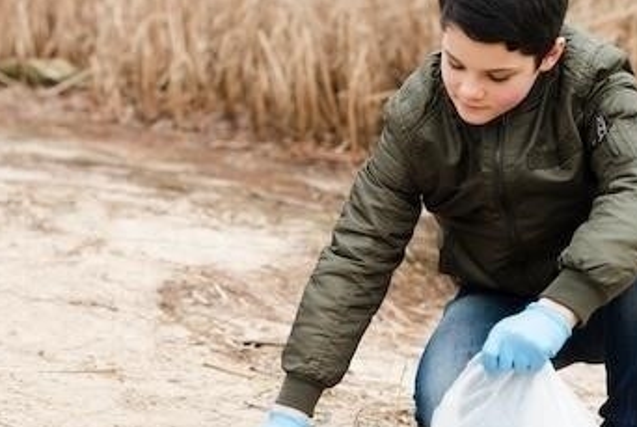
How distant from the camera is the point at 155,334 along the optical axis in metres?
3.26

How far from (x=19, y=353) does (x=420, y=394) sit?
991 mm

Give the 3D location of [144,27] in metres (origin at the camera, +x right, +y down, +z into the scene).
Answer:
(-0.80, -0.86, 6.83)

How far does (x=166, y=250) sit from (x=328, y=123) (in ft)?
7.55

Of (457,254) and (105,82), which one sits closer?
(457,254)

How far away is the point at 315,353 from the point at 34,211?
2.25 metres

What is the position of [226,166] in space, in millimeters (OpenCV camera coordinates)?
(-368, -186, 5935)

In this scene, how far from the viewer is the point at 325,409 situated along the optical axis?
118 inches

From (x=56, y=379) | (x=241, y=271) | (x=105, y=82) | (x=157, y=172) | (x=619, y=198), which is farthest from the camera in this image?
(x=105, y=82)

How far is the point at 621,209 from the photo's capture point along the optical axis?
6.96 ft

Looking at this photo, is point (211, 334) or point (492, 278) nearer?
point (492, 278)

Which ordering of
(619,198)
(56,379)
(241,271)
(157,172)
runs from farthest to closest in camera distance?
1. (157,172)
2. (241,271)
3. (56,379)
4. (619,198)

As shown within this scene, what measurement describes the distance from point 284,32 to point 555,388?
4.36 m

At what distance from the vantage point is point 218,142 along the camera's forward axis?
21.1 feet

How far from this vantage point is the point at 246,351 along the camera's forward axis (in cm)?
325

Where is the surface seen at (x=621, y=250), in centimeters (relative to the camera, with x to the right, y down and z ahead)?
(42, 5, 208)

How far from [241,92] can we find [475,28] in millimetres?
4587

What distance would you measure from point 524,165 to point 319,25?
13.1 feet

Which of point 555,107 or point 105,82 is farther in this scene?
point 105,82

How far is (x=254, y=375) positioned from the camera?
3.08 metres

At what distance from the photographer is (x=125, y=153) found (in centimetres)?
605

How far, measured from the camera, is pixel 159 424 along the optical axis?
272cm

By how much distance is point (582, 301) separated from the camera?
6.81 ft
